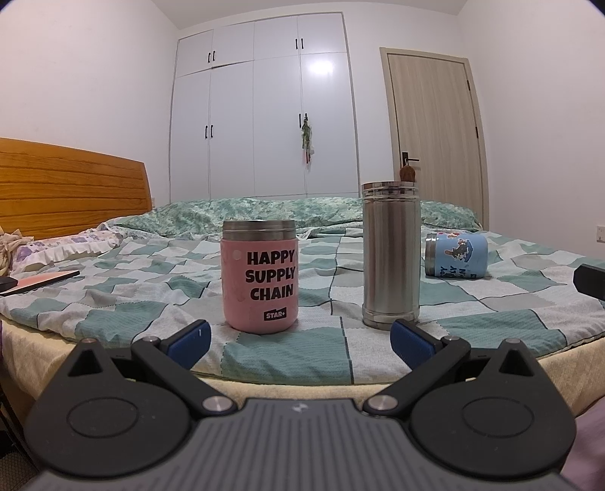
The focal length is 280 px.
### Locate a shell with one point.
Not found

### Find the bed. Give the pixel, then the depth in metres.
(x=287, y=359), 0.21 meters

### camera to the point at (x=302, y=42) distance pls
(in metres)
2.11 meters

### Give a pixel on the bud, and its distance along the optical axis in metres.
Not in the image

